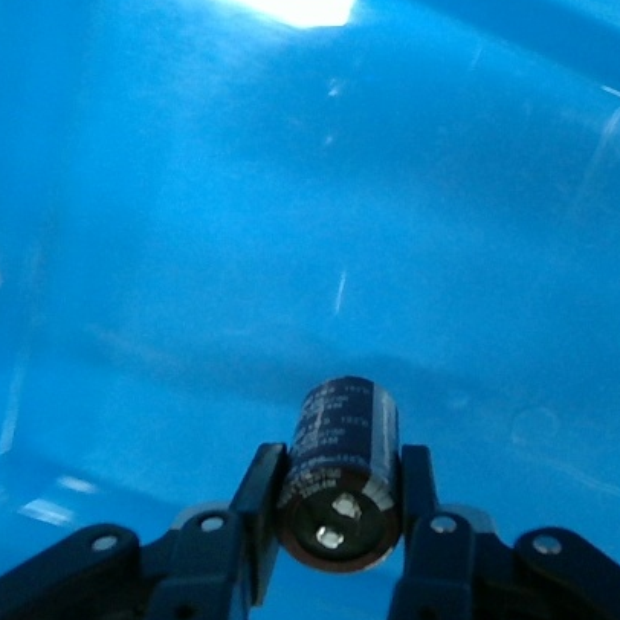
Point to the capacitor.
x=336, y=472
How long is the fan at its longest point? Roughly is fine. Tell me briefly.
I can't answer that: there isn't a fan in the photo.
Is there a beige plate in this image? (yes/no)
No.
